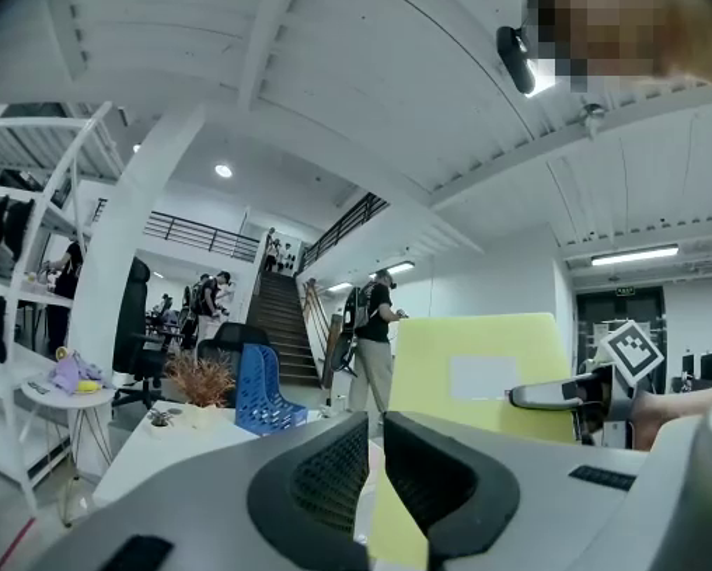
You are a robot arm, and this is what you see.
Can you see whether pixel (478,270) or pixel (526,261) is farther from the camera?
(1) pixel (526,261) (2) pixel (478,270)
2
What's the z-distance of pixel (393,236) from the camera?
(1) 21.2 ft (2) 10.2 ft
2
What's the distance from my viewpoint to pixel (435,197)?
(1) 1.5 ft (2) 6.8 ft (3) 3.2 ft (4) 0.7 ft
2
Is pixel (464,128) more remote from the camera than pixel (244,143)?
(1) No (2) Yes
1
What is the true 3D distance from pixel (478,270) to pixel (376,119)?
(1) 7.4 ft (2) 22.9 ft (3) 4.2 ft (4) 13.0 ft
1
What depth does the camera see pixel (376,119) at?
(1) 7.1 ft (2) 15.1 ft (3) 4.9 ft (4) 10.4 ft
3
